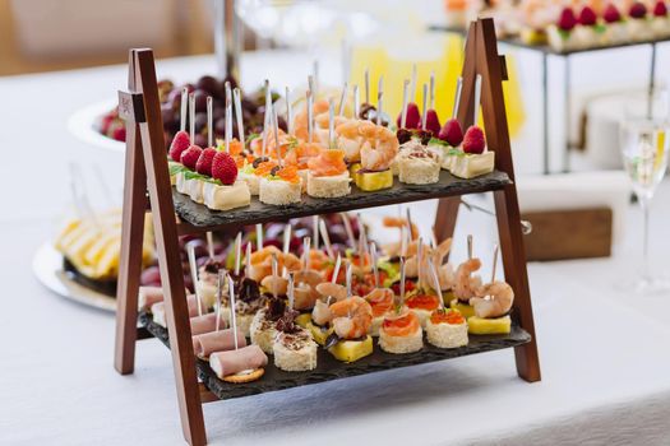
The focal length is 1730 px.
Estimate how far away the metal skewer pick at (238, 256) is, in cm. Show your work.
Opposite edges: (239, 231), (237, 275)
True size ≈ 3.8 cm
Size in pixels = √((239 - 237)² + (275 - 231)²) = 44 px
Distance from the camera = focal length · true size / size in pixels = 1730 · 3.8 / 44 = 149.4 cm
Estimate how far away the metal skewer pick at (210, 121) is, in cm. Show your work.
Opposite edges: (209, 96), (210, 147)
True size ≈ 4.2 cm
Size in pixels = √((210 - 209)² + (147 - 96)²) = 51 px
Distance from the camera = focal length · true size / size in pixels = 1730 · 4.2 / 51 = 142.5 cm
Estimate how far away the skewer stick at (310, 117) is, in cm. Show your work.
Opposite edges: (309, 91), (311, 142)
True size ≈ 4.2 cm
Size in pixels = √((311 - 309)² + (142 - 91)²) = 51 px
Distance from the camera = focal length · true size / size in pixels = 1730 · 4.2 / 51 = 142.5 cm
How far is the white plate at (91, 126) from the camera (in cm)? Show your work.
Opposite edges: (67, 119), (124, 151)
True size ≈ 6.4 cm
Size in pixels = √((124 - 67)² + (151 - 119)²) = 65 px
Distance from the camera = focal length · true size / size in pixels = 1730 · 6.4 / 65 = 170.3 cm
